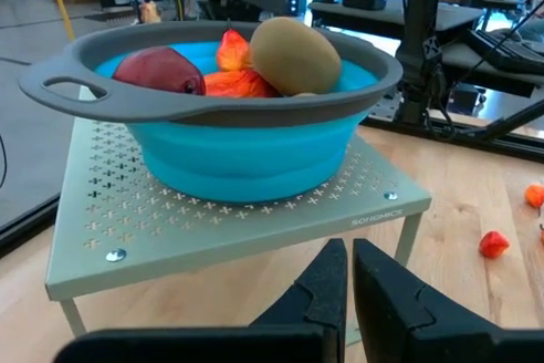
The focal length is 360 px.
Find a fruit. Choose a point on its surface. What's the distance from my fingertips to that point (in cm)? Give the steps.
Where the fingertips would meet: pixel (346, 251), depth: about 11.0 cm
Fruit: pixel (157, 69), depth: about 17.9 cm
Ahead = object depth - fingertip depth = 17.9 - 11.0 = 6.9 cm
Right of the fingertips: about -8.8 cm
Down from the fingertips: about -7.9 cm
Total distance = sqrt(ahead^2 + right^2 + down^2) = sqrt(6.9^2 + (-8.8)^2 + (-7.9)^2) = 13.7 cm
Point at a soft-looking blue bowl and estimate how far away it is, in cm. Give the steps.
Position in the image: (240, 151)
Edge pixels: (26, 94), (357, 124)
Apparent span = sqrt((357 - 26)^2 + (124 - 94)^2) = 332 px
Physical span: about 14.8 cm
Depth = focal length * physical span / apparent span = 360 * 14.8 / 332 = 16.0 cm
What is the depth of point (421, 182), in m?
0.565
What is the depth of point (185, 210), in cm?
21.5
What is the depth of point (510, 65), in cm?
94.8
